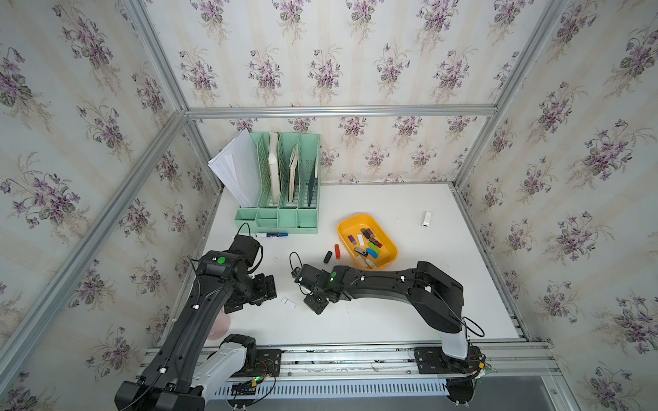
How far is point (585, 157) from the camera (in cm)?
67.3
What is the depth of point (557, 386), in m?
0.721
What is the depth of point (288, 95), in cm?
95.4
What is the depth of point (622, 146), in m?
0.590
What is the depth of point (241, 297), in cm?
60.1
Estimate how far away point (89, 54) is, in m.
0.602
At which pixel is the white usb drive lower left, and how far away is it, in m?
(290, 303), 0.860 m
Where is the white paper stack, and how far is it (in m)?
(236, 165), 0.972 m
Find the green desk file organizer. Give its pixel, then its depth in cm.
(288, 195), 112.6 cm
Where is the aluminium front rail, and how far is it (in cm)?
(538, 359), 78.4 cm
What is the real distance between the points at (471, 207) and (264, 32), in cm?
111.5
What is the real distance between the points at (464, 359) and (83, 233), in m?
0.964
